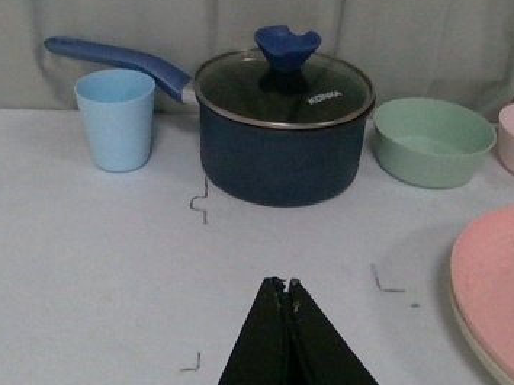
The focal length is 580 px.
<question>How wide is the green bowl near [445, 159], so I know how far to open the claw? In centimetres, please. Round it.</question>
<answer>12cm</answer>
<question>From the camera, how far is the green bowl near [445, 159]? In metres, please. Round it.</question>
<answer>0.53m</answer>
